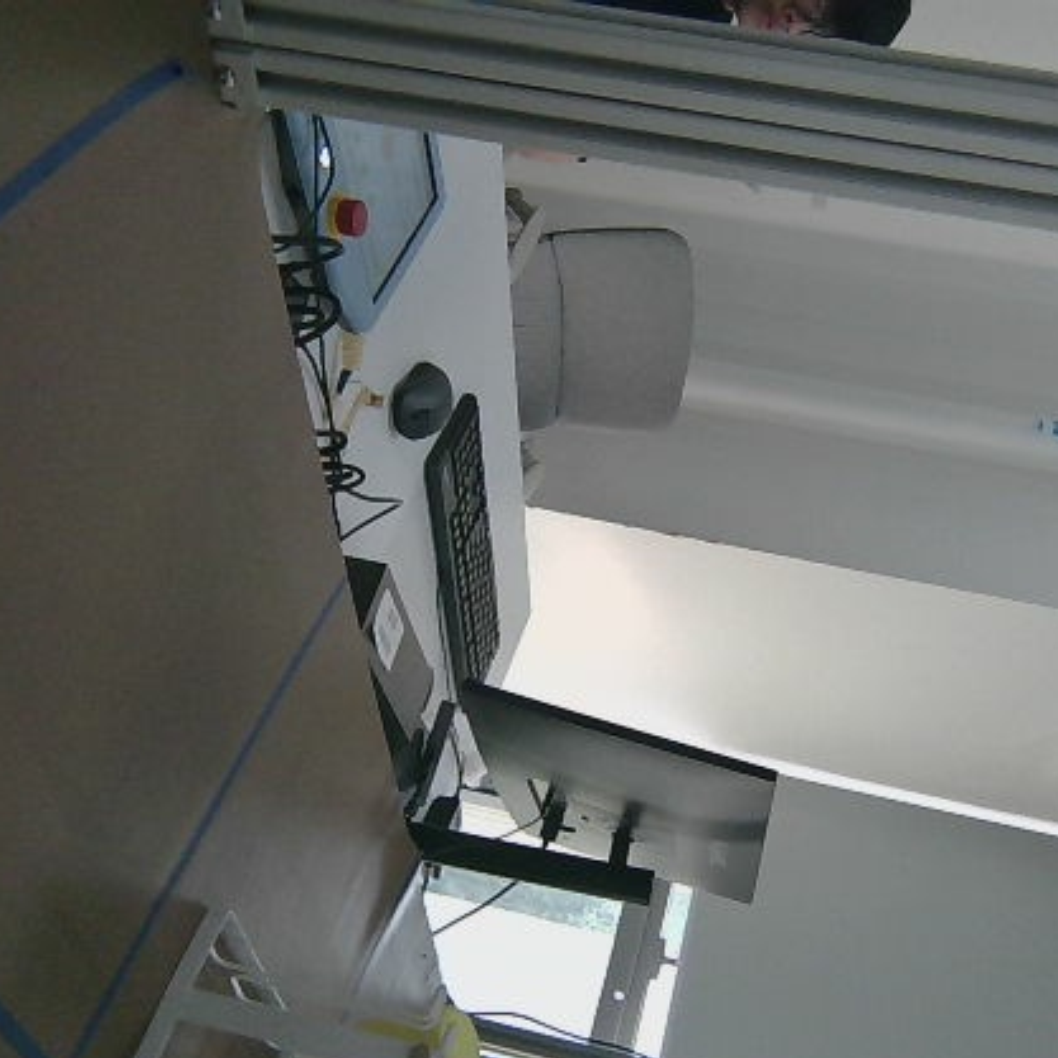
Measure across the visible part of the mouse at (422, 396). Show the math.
Real size ≈ 6.6 cm
Endpoints: (422, 364), (422, 437)
Size in pixels = 437 - 364 = 73 px
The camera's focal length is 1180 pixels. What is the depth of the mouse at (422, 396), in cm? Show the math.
Distance = focal length * real size / size in pixels = 1180 * 6.6 / 73 = 106.7 cm
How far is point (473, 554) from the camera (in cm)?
128.5
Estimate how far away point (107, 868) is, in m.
0.57
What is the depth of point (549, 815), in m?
1.38
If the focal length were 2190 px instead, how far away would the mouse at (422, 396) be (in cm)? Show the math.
Distance = focal length * real size / size in pixels = 2190 * 6.6 / 73 = 198.0 cm
